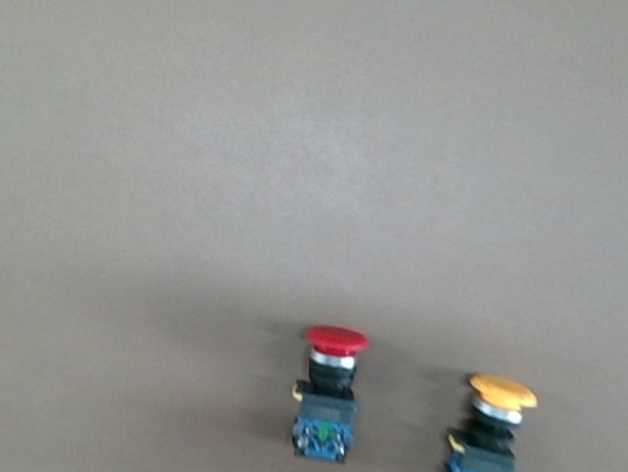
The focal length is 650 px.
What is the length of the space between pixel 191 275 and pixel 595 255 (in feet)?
0.834

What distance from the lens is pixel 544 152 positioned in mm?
409

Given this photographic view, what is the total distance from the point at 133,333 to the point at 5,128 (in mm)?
157

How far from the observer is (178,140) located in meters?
0.410

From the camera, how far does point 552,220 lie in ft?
1.344

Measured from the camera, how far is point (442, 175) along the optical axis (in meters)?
0.410

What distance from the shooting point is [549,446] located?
16.18 inches

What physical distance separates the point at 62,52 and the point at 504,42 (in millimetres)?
279

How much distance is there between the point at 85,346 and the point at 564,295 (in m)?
0.308

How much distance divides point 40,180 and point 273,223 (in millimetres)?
155

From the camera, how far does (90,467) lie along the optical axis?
412 millimetres

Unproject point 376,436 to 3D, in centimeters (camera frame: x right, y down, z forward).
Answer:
(4.0, 12.9, 41.2)

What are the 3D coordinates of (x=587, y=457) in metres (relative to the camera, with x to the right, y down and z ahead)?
(0.173, 0.141, 0.411)

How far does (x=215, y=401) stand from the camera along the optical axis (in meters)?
0.412

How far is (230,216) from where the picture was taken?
1.347ft

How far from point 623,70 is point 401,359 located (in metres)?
0.224

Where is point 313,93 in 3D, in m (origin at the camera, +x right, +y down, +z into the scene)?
(-0.001, -0.089, 0.409)

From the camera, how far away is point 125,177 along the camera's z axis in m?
0.410
